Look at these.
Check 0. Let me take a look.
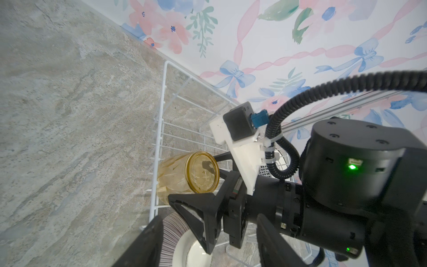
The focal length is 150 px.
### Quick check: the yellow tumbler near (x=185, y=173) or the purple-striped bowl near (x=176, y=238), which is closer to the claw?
yellow tumbler

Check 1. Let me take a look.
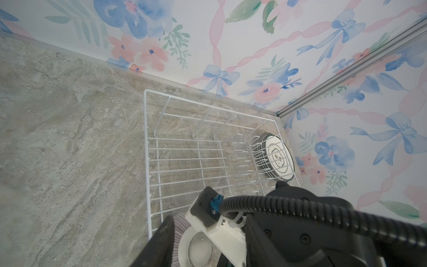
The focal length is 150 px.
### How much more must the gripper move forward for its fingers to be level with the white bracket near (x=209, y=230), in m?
0.048

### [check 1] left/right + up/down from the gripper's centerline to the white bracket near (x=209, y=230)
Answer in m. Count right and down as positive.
0.001, 0.080

